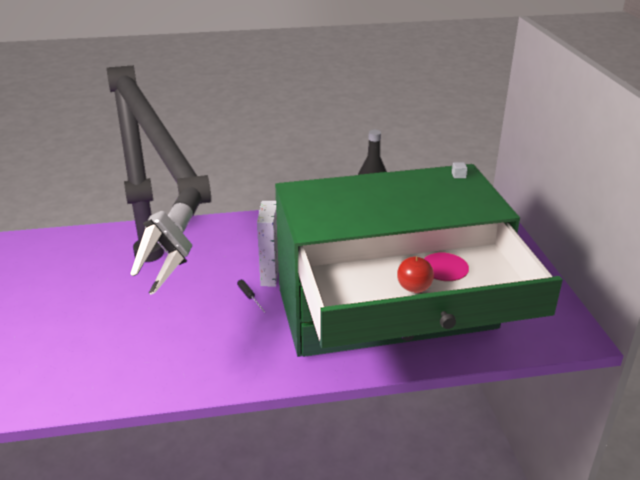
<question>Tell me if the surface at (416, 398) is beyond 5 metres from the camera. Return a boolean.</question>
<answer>false</answer>
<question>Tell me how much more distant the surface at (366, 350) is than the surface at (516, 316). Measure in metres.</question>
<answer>approximately 0.23 metres</answer>
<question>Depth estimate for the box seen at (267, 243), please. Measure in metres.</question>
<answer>approximately 1.60 metres</answer>
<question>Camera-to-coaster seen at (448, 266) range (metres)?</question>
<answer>approximately 1.39 metres</answer>
